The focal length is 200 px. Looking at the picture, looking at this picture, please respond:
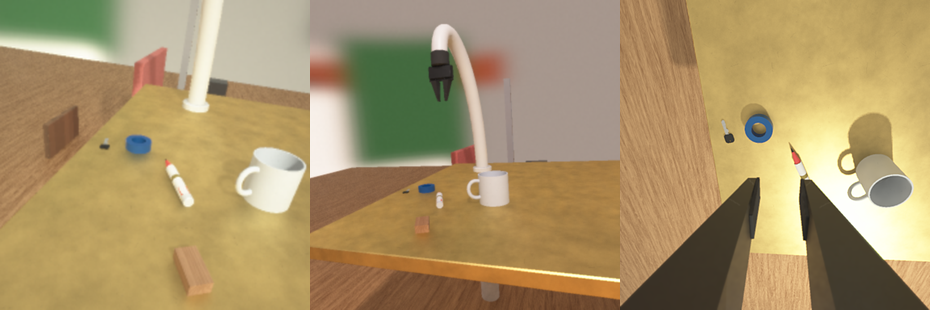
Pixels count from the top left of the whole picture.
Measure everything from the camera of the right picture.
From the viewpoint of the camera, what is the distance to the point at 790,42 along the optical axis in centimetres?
34.9

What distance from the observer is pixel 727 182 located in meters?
0.503

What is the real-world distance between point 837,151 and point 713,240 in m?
0.418

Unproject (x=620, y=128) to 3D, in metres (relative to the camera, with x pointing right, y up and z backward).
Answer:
(-0.923, 0.161, -1.174)

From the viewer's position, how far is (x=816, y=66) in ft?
1.197

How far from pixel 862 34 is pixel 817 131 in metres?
0.187

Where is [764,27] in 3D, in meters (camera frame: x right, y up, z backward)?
(-0.018, 0.222, -0.341)

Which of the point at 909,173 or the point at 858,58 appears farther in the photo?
the point at 909,173

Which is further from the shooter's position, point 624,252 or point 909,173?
point 624,252

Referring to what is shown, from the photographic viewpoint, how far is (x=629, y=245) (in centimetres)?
170.4

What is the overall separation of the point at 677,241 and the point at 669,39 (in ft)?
4.881

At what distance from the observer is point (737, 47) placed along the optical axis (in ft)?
1.174

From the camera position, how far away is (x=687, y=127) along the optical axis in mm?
1148

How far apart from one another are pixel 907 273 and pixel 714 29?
2.178 m

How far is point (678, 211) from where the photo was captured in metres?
1.474

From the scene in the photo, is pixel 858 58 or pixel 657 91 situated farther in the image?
pixel 657 91

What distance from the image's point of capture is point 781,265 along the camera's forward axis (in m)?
1.712

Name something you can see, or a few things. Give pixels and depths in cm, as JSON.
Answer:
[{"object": "marker", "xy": [799, 166], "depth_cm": 44.7}, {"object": "key", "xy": [727, 135], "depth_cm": 43.8}, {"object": "mug", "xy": [885, 188], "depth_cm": 45.2}]
